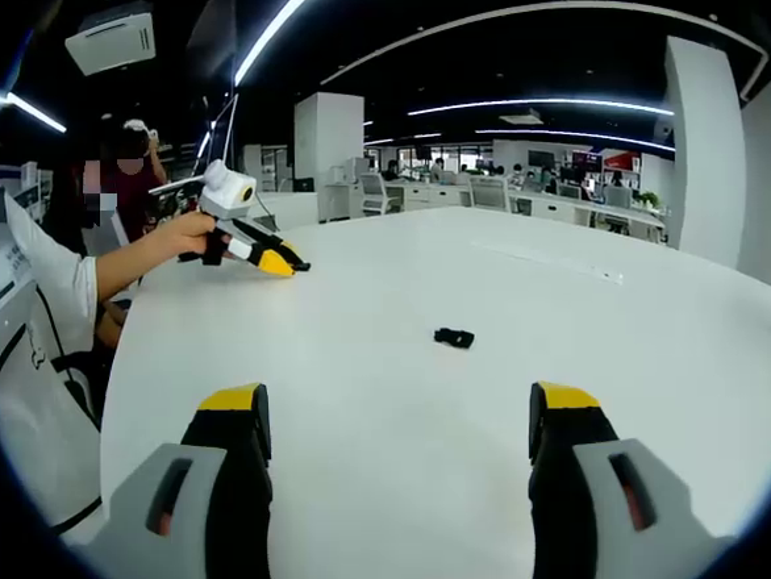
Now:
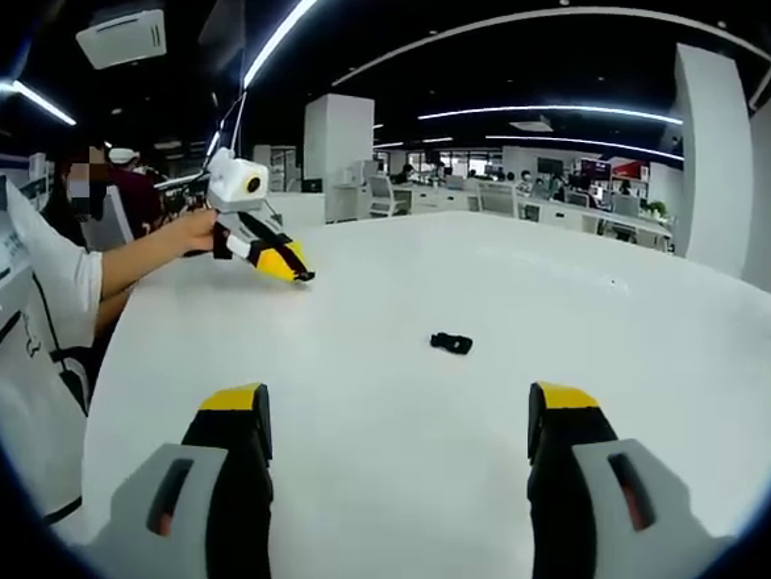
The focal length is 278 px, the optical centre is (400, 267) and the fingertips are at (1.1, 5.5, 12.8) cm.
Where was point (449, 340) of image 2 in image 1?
[452, 335]
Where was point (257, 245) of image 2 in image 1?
[256, 247]
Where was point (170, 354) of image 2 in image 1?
[178, 357]
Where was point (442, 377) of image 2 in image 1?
[442, 373]
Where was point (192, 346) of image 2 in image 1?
[199, 348]
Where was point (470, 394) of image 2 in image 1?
[472, 387]
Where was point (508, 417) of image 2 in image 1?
[508, 412]
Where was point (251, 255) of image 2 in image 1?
[252, 257]
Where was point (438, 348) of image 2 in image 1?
[441, 342]
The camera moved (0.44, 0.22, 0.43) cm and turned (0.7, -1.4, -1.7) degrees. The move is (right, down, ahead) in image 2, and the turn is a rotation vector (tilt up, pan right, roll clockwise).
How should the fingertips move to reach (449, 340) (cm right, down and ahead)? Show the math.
Match in image 1: (452, 335)
Lens distortion: small
Corrected for the turn = (452, 335) rotated by (-0.7, 1.4, 1.7) degrees = (457, 341)
Shift in x = 457 - 449 = 8 px, too small to triangulate
Depth ≈ 21.3 cm
Right of the camera ≈ 3.9 cm
Down from the camera ≈ 5.8 cm
Offset = (right, down, depth) - fingertips = (3.9, 5.8, 21.3) - (1.1, 5.5, 12.8) = (2.8, 0.3, 8.5) cm
Would the fingertips close on that exact spot? no
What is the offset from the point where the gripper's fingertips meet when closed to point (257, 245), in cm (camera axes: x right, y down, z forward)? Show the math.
Match in image 1: (256, 247)
Lens distortion: small
Corrected for the turn = (256, 247) rotated by (-0.7, 1.4, 1.7) degrees = (265, 247)
Shift in x = 265 - 257 = 8 px, too small to triangulate
Depth ≈ 30.3 cm
Right of the camera ≈ -17.4 cm
Down from the camera ≈ -2.7 cm
Offset = (right, down, depth) - fingertips = (-17.4, -2.7, 30.3) - (1.1, 5.5, 12.8) = (-18.5, -8.2, 17.5) cm
Would the fingertips close on that exact spot? no
